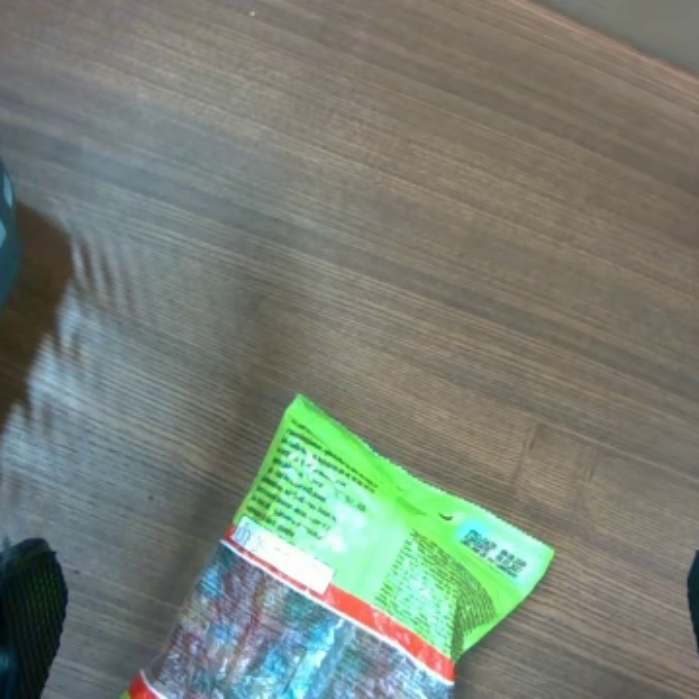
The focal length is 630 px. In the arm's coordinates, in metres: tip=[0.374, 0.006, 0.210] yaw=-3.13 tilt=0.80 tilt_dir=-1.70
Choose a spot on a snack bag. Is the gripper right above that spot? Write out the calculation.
Snack bag: at (367, 571)
Where the gripper would land: (312, 570)
Offset right in the image ≈ 0.024 m
Offset up in the image ≈ 0.000 m
Image right, in the arm's axes = (cos(yaw), sin(yaw)) = (cos(-3.13), sin(-3.13)) = (-1.000, -0.012)
Image up, in the arm's axes = (-sin(yaw), cos(yaw)) = (0.012, -1.000)
Move = offset right × image right + offset up × image up = 0.024 × (-1.000, -0.012) + 0.000 × (0.012, -1.000) = (-0.024, 0.000) m
New position = tip + move = (0.374, 0.006) + (-0.024, 0.000) = (0.350, 0.006) m
Distance to move = √((-0.024)² + 0.000²) = 0.024 m
Lined up (within 0.02 m)? 0.024 ≥ 0.02, so no
